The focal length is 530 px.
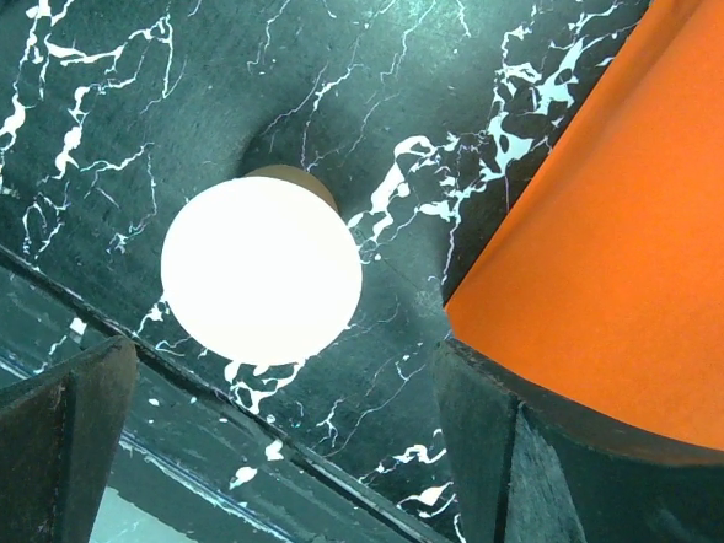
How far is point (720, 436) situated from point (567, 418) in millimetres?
73

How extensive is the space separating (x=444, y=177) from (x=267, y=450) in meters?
0.233

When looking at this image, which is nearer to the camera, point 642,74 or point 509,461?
point 509,461

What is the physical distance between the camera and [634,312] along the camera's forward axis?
18.7 centimetres

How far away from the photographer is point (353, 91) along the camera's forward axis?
289mm

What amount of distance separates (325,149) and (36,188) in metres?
0.176

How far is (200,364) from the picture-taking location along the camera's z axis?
353mm

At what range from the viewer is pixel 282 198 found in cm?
21.5

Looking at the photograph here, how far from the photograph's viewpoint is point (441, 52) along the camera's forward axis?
0.284 metres

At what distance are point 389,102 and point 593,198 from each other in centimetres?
11.7

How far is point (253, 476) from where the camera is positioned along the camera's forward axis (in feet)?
1.305

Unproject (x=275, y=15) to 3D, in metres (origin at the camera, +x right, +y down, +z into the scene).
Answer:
(-0.045, -0.132, 0.273)

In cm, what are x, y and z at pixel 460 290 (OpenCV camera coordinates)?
(5.9, 1.2, 33.1)

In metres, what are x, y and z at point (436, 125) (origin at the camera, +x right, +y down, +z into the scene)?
(0.040, -0.079, 0.298)

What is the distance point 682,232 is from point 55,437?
190 millimetres

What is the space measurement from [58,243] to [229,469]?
20.7 cm

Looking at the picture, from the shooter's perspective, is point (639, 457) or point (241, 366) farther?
point (241, 366)

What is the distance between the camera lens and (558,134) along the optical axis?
30.2 centimetres

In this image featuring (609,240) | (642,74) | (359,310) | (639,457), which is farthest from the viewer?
(359,310)

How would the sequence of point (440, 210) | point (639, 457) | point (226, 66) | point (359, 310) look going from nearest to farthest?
1. point (639, 457)
2. point (226, 66)
3. point (440, 210)
4. point (359, 310)

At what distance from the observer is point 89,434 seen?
0.111 metres

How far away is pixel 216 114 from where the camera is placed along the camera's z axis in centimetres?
29.1

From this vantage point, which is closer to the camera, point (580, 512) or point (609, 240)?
point (580, 512)
